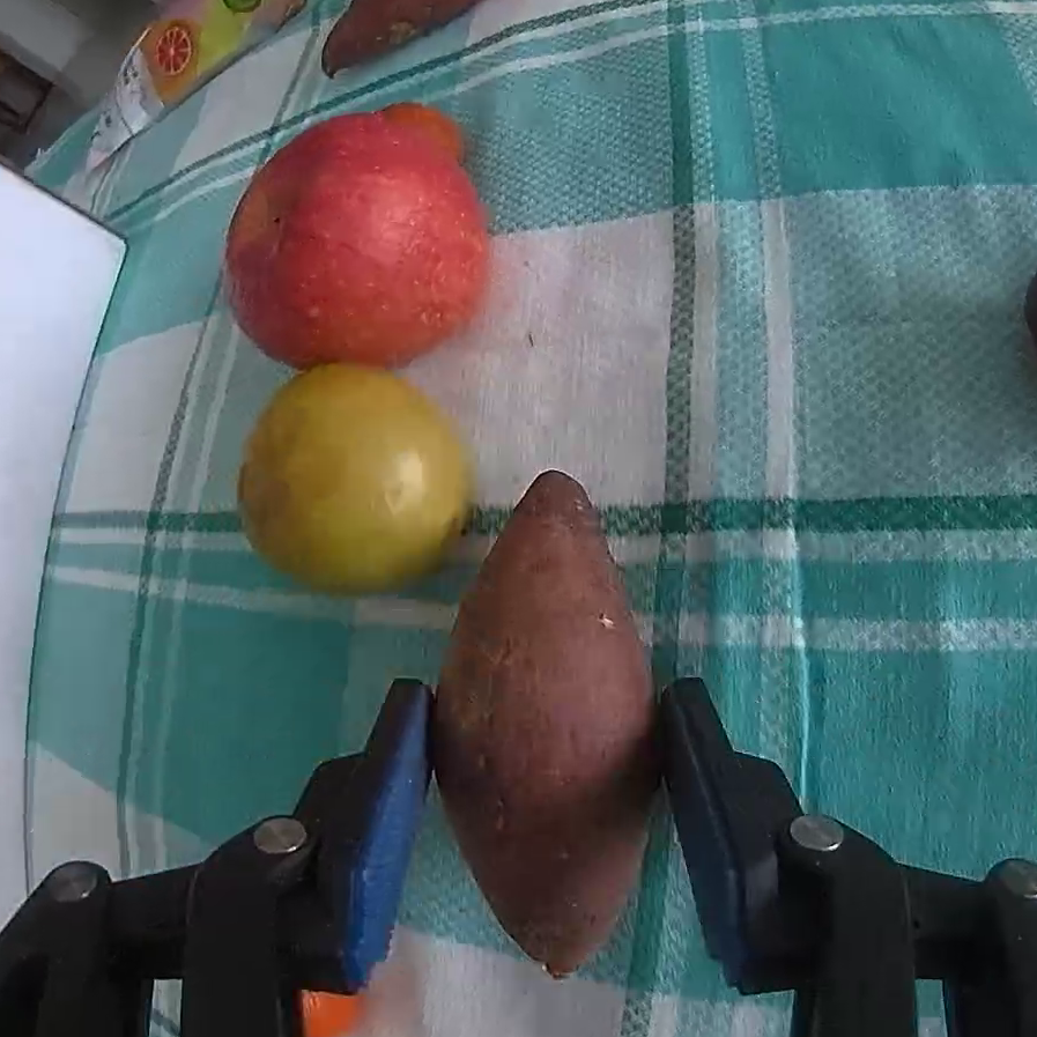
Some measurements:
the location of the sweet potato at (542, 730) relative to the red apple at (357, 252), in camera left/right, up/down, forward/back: 3.9 cm to the right, 8.7 cm down and 3.4 cm back
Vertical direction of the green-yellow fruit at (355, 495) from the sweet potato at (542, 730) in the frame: up
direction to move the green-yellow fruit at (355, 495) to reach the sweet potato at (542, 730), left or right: right
